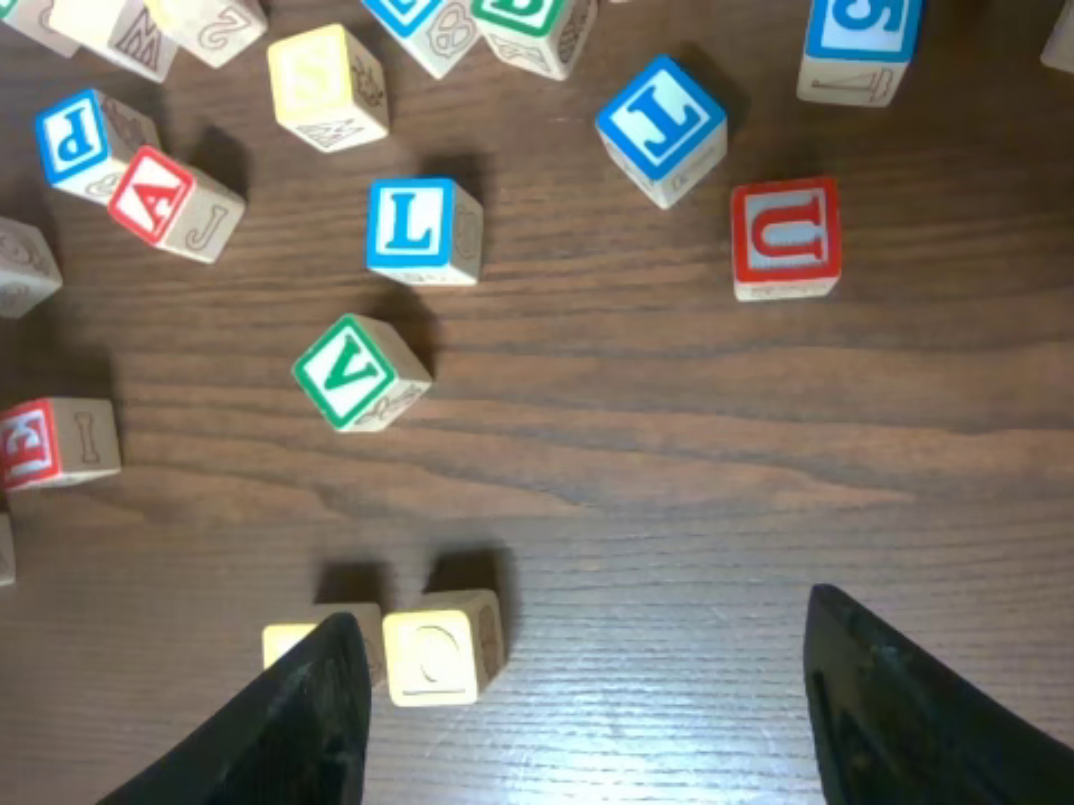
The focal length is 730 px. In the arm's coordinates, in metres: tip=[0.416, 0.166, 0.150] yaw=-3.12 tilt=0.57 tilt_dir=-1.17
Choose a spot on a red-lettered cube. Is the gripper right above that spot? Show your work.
Red-lettered cube: at (784, 211)
Where the gripper would land: (672, 545)
Error right in the image ≈ 0.036 m
Error up in the image ≈ 0.101 m
Image right, in the arm's axes = (cos(yaw), sin(yaw)) = (cos(-3.12), sin(-3.12)) = (-1.000, -0.022)
Image up, in the arm's axes = (-sin(yaw), cos(yaw)) = (0.022, -1.000)
Move = error right * image right + error up * image up = 0.036 * (-1.000, -0.022) + 0.101 * (0.022, -1.000) = (-0.034, -0.102) m
New position = tip + move = (0.416, 0.166) + (-0.034, -0.102) = (0.382, 0.064) m
Length of the move = sqrt((-0.034)^2 + (-0.102)^2) = 0.108 m
Lined up (within 0.02 m)? 0.108 >= 0.02, so no
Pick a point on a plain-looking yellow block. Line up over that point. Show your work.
Plain-looking yellow block: at (441, 636)
Where the gripper would land: (672, 545)
Error right in the image ≈ -0.071 m
Error up in the image ≈ -0.028 m
Image right, in the arm's axes = (cos(yaw), sin(yaw)) = (cos(-3.12), sin(-3.12)) = (-1.000, -0.022)
Image up, in the arm's axes = (-sin(yaw), cos(yaw)) = (0.022, -1.000)
Move = error right * image right + error up * image up = -0.071 * (-1.000, -0.022) + (-0.028) * (0.022, -1.000) = (0.070, 0.030) m
New position = tip + move = (0.416, 0.166) + (0.070, 0.030) = (0.486, 0.196) m
Length of the move = sqrt(0.070^2 + 0.030^2) = 0.076 m
Lined up before the move (within 0.02 m)? 0.076 >= 0.02, so no
